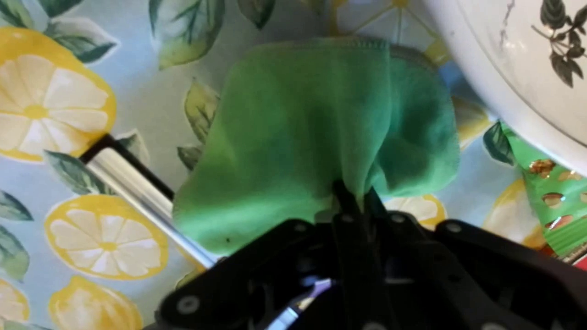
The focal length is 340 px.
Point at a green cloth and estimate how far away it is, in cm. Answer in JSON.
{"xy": [293, 137], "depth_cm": 15.9}
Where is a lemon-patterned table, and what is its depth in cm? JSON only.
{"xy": [151, 92], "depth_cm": 17.4}
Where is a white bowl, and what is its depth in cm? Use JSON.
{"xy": [514, 55], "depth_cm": 13.0}
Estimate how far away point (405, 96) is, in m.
0.17
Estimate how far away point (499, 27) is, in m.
0.13
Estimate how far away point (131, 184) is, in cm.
19.0
